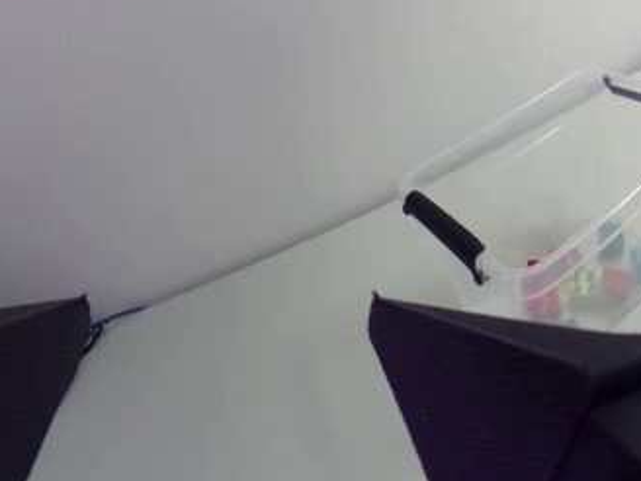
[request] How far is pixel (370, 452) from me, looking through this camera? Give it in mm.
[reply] 384 mm
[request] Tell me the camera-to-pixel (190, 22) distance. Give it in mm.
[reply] 527 mm
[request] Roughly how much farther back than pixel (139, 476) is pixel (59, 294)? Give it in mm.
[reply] 265 mm
